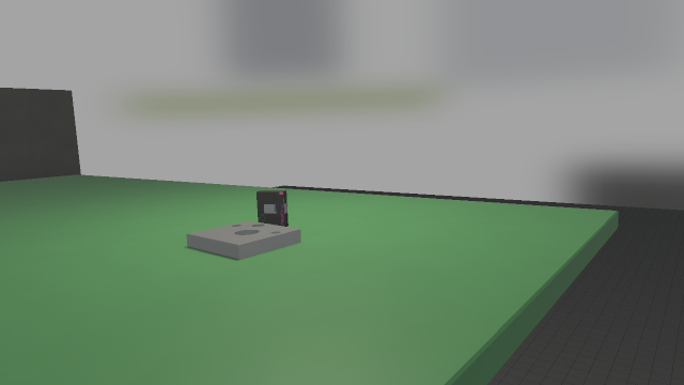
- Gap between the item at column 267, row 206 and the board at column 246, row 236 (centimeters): 3 cm
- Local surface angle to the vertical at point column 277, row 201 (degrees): 0 degrees
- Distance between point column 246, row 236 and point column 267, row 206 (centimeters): 14 cm
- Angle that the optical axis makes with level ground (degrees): 8 degrees
